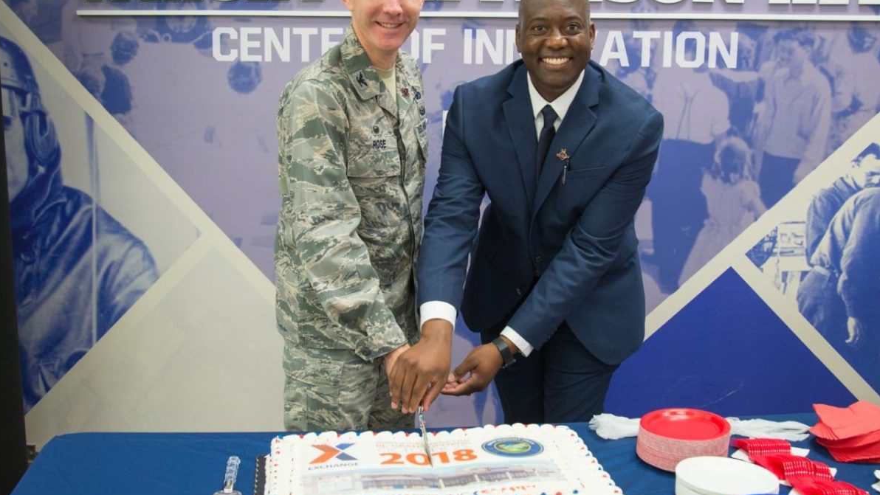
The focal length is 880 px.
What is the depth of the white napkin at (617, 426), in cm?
176.9
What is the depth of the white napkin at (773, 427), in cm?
181.9
